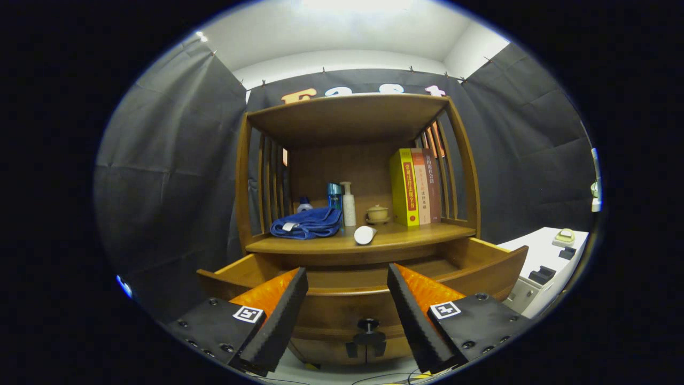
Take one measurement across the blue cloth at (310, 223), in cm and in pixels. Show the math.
True size ≈ 20.1 cm
Opposite edges: (270, 228), (339, 220)
Apparent size = √((339 − 270)² + (228 − 220)²) = 69 px
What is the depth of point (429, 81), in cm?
122.0
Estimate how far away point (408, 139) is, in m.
0.694
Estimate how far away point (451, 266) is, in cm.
38.0
